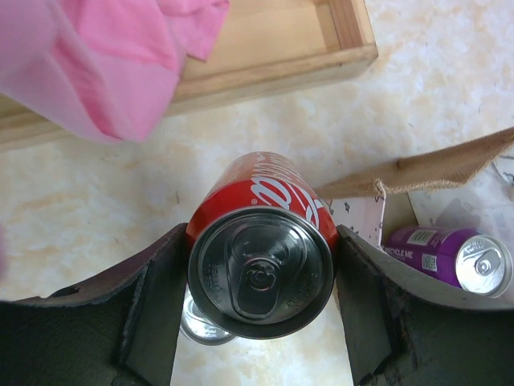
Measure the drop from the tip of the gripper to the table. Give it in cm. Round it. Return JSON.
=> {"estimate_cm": 20}
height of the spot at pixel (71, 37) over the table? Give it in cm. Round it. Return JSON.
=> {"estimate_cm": 20}
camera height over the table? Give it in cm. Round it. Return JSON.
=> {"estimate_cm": 35}
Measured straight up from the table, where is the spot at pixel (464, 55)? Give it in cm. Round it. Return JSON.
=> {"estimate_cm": 0}
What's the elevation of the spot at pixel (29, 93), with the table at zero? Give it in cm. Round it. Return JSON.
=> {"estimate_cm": 19}
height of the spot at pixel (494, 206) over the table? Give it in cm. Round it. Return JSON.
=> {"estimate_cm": 11}
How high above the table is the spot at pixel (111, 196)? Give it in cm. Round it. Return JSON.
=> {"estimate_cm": 0}
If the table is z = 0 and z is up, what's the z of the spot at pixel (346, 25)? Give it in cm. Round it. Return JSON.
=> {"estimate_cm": 3}
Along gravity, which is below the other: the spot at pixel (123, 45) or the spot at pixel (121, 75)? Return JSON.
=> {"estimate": "spot at pixel (123, 45)"}
